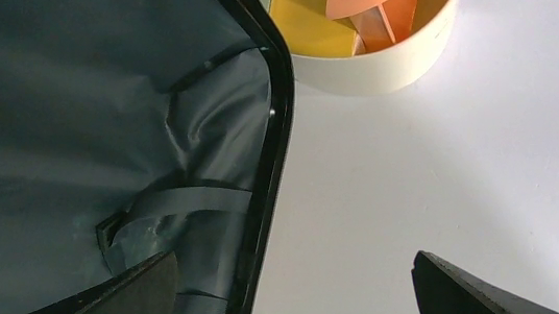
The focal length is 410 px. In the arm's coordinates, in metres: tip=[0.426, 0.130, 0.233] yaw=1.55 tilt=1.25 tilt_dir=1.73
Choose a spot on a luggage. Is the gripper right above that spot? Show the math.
Luggage: pixel (64, 86)
Going straight down, the gripper lands: left of the picture
Offset right in the picture ~ 0.097 m
Offset up in the picture ~ 0.001 m
Picture right, in the arm's axes = (cos(yaw), sin(yaw)) = (cos(1.55), sin(1.55)) = (0.021, 1.000)
Picture up, in the arm's axes = (-sin(yaw), cos(yaw)) = (-1.000, 0.021)
Move = offset right * picture right + offset up * picture up = 0.097 * (0.021, 1.000) + 0.001 * (-1.000, 0.021) = (0.001, 0.097) m
Target = tip + move = (0.426, 0.130) + (0.001, 0.097) = (0.427, 0.227) m
Distance to move = sqrt(0.001**2 + 0.097**2) = 0.097 m
Lined up (within 0.02 m)? 0.097 >= 0.02, so no
